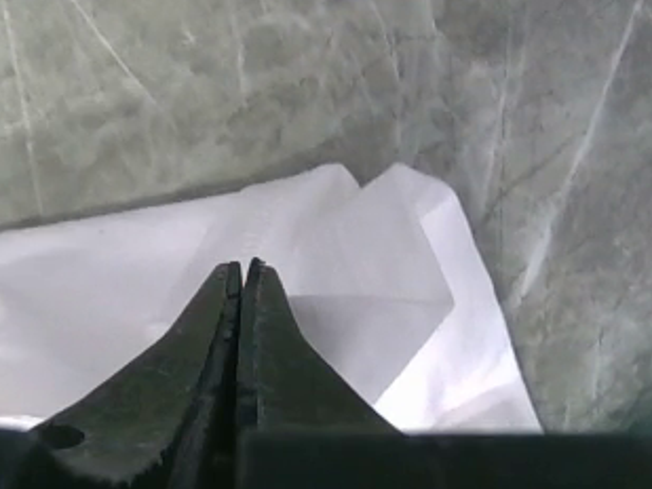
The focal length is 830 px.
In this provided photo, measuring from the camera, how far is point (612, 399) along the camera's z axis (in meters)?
0.255

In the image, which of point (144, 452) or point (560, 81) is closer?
point (144, 452)

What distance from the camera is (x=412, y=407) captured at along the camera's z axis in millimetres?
240

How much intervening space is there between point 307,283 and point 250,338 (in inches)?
4.51

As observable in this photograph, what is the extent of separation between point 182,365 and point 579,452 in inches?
2.68

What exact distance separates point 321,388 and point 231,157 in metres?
0.126

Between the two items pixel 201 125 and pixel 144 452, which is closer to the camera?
pixel 144 452

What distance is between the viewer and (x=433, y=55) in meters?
0.207

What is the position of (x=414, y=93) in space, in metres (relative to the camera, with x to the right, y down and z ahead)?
(0.022, -0.038, 0.210)

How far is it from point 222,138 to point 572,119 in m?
0.092

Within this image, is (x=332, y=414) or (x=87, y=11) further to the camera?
(x=87, y=11)

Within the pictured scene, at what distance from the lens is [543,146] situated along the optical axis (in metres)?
0.221

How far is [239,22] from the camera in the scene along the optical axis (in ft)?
0.645

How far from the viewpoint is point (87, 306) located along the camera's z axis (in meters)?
0.216

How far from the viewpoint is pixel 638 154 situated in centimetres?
22.6

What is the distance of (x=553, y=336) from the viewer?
0.800ft

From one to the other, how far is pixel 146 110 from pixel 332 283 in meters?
0.067

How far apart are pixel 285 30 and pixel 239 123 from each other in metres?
0.026

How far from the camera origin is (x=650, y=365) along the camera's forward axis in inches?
9.94

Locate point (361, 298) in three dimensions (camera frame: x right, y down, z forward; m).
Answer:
(0.009, 0.014, 0.226)

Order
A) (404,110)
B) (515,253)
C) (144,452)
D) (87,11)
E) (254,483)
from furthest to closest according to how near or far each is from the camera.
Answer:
(515,253), (404,110), (87,11), (144,452), (254,483)

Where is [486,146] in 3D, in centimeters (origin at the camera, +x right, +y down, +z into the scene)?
(4.2, -2.6, 21.9)

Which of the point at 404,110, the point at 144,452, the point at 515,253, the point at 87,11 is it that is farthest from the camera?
the point at 515,253
